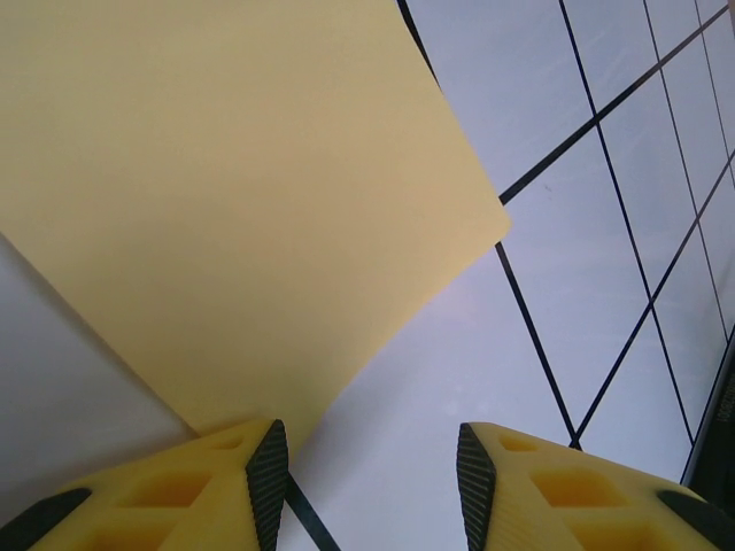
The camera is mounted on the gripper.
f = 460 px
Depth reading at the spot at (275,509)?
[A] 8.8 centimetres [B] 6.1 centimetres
[A] 8.8 centimetres
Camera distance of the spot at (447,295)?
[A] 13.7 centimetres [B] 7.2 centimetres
[A] 13.7 centimetres
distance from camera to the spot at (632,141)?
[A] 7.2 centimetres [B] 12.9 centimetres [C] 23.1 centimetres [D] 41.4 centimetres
[C] 23.1 centimetres
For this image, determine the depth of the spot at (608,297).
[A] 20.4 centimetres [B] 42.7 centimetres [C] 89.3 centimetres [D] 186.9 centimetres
[A] 20.4 centimetres
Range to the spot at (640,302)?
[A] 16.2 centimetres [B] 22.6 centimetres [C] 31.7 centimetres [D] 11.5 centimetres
[B] 22.6 centimetres
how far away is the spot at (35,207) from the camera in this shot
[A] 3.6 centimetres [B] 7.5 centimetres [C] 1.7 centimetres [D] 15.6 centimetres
[B] 7.5 centimetres
